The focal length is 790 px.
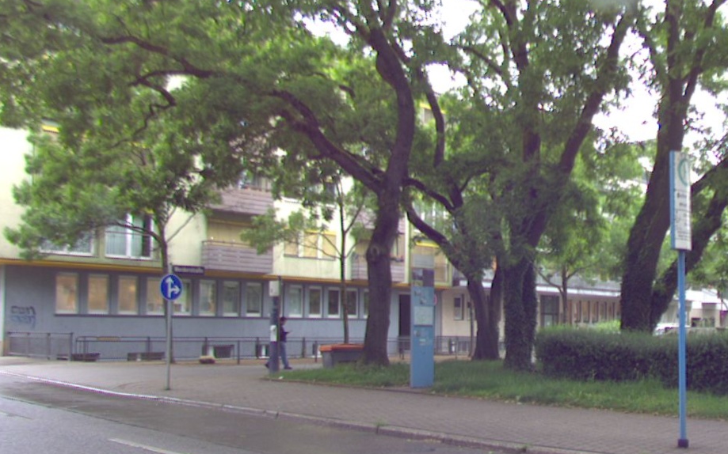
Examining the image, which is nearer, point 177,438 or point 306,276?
point 177,438

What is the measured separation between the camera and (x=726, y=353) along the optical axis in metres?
13.6

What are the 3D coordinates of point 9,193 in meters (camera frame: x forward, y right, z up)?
(34.51, -13.72, 1.17)

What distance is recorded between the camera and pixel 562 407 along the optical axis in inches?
507

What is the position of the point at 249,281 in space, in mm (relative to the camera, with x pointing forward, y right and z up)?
(41827, -5663, -2732)

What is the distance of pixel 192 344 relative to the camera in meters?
32.5

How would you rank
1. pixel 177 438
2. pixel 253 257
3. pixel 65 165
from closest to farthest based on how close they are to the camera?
pixel 177 438
pixel 65 165
pixel 253 257

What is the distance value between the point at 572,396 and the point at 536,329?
698 centimetres

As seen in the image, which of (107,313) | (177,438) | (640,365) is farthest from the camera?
(107,313)

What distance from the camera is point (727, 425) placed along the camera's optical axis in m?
10.2

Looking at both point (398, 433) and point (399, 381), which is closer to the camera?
point (398, 433)

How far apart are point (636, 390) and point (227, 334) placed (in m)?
30.5

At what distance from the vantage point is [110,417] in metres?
13.9

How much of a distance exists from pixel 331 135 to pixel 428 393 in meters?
10.5

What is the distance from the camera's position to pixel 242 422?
13.4m

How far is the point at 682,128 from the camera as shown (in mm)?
19095

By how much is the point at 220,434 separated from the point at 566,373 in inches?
319

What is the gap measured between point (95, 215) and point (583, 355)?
17.5 metres

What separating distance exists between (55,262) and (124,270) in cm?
281

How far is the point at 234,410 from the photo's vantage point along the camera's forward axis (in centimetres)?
1470

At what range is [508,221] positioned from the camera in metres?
18.3

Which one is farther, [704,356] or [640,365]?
[640,365]

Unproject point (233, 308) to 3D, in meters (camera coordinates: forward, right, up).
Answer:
(41.75, -6.46, -4.12)
